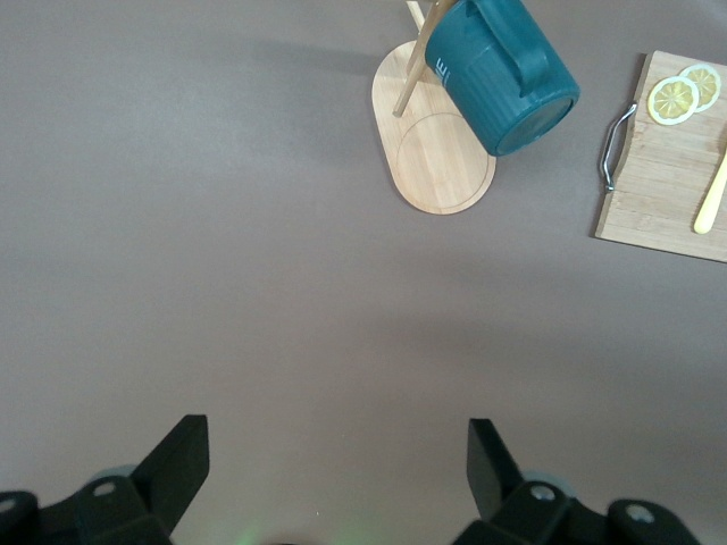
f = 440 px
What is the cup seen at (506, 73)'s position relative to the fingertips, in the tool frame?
11 centimetres right, 19 centimetres up, 16 centimetres forward.

